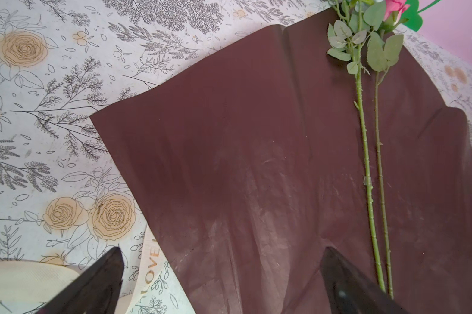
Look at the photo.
To line the gripper up with the green stem at pixel column 377, row 82, it should move 27.1 cm to the right and 1.7 cm up.
Seen from the wrist camera, the dark red wrapping paper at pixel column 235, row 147 is offset from the fingertips by 1.6 cm to the right.
Looking down the gripper's axis, the fingertips are behind the green stem at pixel column 377, row 82 by 29.2 cm.
The along-axis distance from the fingertips to the dark red wrapping paper works out to 15.2 cm.
